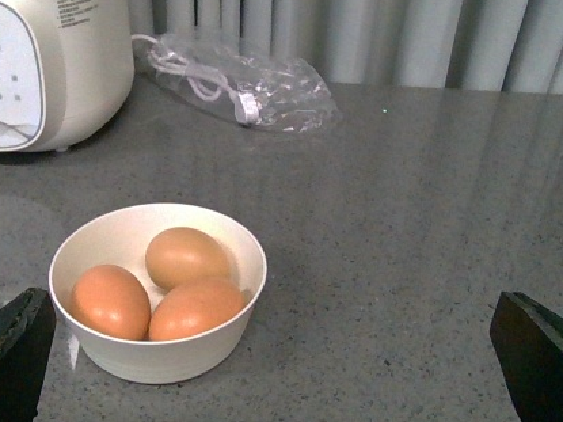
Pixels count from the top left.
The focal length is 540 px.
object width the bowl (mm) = 115
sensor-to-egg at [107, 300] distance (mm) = 283
